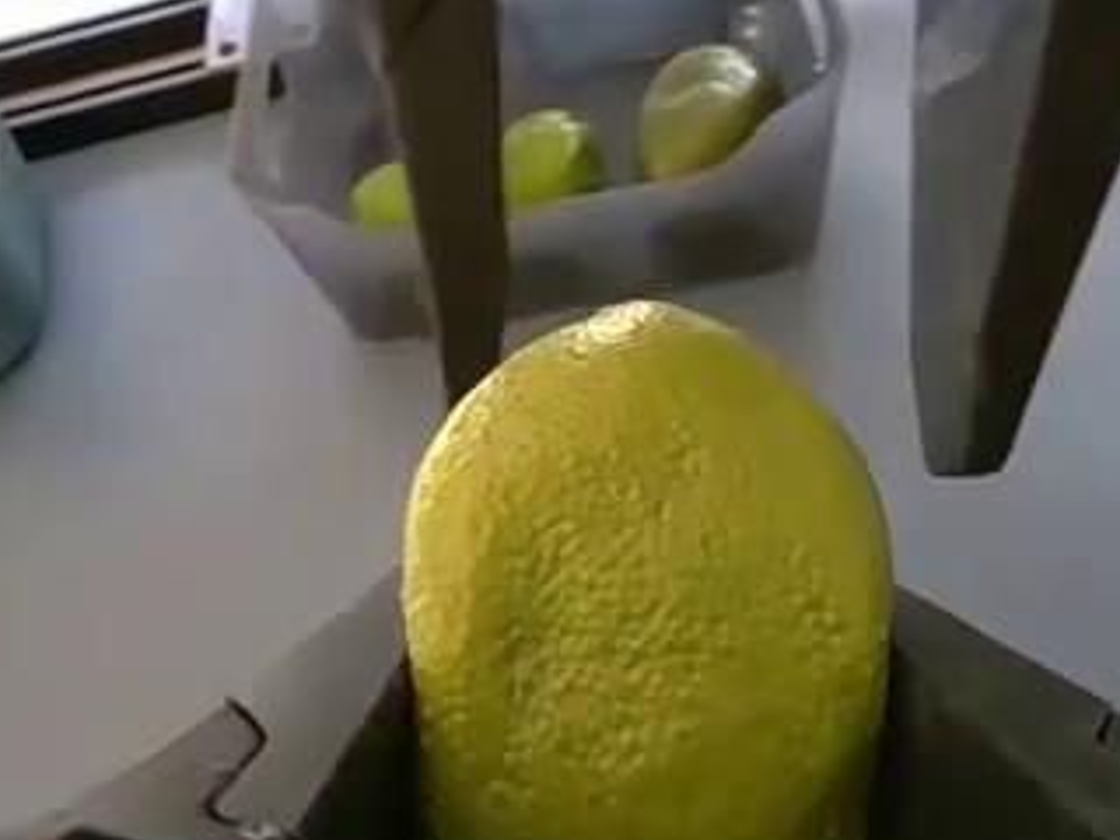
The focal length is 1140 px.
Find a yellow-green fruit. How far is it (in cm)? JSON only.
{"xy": [715, 89], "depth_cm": 37.4}
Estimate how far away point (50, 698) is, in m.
0.35
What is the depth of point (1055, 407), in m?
0.34
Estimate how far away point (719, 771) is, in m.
0.07
